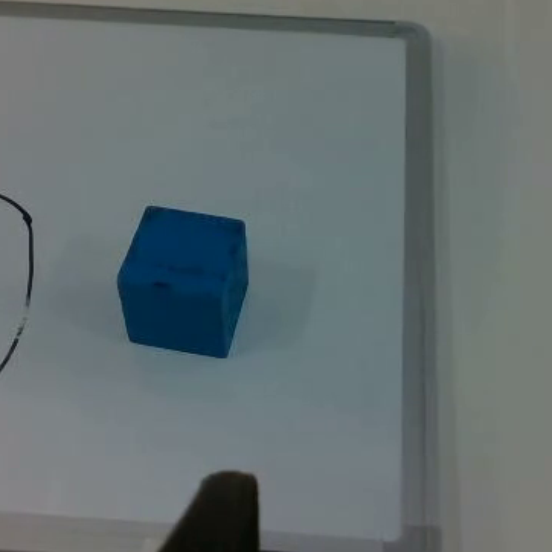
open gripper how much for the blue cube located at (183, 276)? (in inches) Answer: About 2.5 in, judging by the image.
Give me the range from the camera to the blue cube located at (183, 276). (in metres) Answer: Looks like 0.426 m.
